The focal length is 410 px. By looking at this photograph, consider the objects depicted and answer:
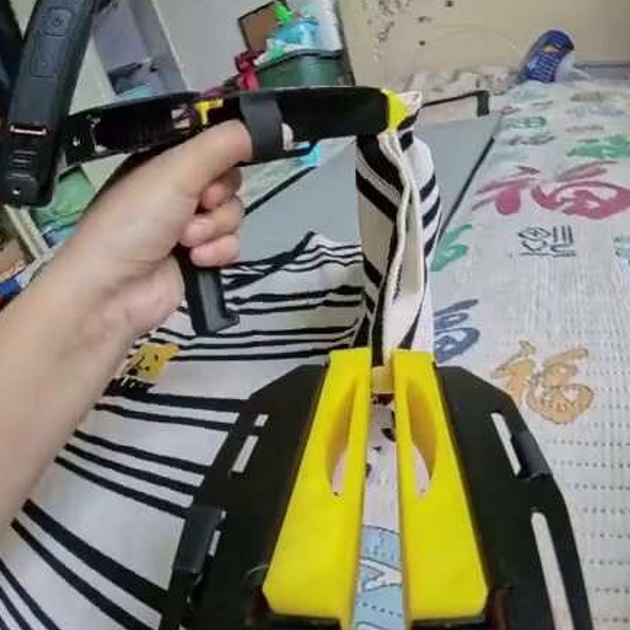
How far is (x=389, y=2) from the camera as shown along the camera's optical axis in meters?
1.526

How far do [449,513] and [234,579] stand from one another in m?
0.040

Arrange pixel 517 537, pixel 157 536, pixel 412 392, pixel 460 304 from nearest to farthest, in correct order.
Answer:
1. pixel 517 537
2. pixel 412 392
3. pixel 157 536
4. pixel 460 304

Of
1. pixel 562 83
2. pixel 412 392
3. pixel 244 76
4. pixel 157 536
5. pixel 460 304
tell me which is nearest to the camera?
pixel 412 392

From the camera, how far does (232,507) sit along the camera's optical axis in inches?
2.88

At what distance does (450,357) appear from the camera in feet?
0.863

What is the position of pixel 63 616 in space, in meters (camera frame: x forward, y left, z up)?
(0.191, 0.169, -0.179)

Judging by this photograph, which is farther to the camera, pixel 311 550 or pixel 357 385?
pixel 357 385

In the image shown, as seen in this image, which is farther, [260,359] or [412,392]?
[260,359]

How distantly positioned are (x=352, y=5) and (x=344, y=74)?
0.353m

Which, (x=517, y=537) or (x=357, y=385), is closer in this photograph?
(x=517, y=537)

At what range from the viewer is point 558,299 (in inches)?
10.59

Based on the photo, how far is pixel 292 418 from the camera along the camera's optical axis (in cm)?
9.4

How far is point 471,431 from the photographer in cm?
8.3

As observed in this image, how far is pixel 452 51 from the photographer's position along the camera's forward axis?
1.478 metres

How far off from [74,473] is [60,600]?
11.7cm

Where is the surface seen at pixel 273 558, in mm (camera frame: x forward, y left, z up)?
(63, 8, -41)

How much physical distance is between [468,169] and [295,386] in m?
0.581

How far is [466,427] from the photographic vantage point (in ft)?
0.278

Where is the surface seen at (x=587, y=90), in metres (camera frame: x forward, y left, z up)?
(0.938, -0.755, 0.687)

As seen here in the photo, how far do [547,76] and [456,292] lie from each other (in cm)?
147.0

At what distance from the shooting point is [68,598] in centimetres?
20.0

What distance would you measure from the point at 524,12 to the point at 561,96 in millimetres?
678
